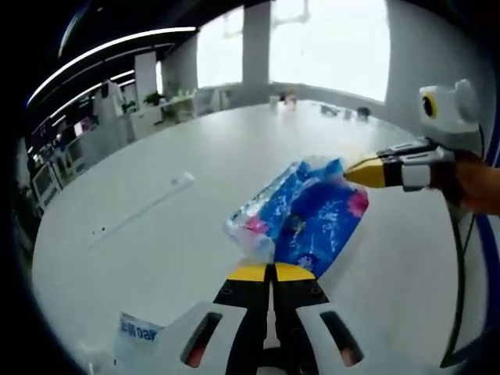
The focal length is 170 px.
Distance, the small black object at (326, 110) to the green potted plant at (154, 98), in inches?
Around 117.2 in.

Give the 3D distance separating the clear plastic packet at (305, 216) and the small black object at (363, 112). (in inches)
Estimated: 53.8 in.

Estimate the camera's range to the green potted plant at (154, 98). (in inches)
Its depth is about 85.6 in.

